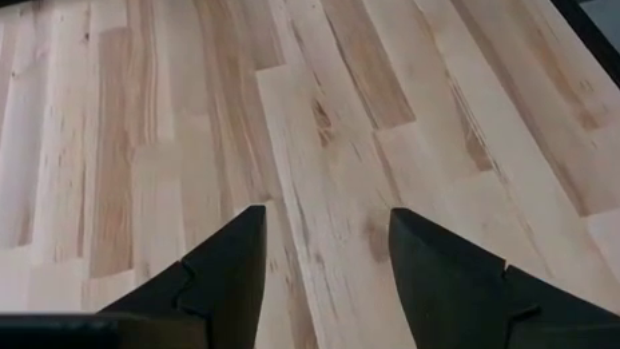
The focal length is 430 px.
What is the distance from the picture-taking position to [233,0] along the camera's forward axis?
492 mm

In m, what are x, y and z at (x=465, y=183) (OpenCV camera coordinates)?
(0.129, 0.008, 0.366)

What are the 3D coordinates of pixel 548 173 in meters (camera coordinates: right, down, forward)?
(0.197, -0.001, 0.365)

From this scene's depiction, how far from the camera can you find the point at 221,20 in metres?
0.478

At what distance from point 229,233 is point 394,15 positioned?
42.9 centimetres

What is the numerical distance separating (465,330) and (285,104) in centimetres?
36.2

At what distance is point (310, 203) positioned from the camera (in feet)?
1.207

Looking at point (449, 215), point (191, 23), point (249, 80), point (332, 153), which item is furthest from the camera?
point (191, 23)

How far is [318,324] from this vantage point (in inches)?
12.71

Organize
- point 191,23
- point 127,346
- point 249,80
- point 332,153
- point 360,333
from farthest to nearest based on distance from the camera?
point 191,23, point 249,80, point 332,153, point 360,333, point 127,346

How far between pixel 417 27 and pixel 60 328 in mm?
467

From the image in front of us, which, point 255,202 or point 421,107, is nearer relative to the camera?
point 255,202

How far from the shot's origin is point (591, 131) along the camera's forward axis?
38.0 cm

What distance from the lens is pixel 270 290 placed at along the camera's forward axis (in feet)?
1.104

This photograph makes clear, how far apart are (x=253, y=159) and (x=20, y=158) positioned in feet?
0.769

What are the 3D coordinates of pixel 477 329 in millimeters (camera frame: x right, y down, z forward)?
(25, 24, 68)

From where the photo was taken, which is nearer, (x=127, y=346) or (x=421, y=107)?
(x=127, y=346)

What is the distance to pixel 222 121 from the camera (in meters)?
0.414

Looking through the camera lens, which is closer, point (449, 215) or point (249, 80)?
point (449, 215)

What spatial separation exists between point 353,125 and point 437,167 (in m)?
0.084

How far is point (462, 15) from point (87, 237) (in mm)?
426

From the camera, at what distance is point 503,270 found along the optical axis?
0.240 ft

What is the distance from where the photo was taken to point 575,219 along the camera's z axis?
34.5 centimetres
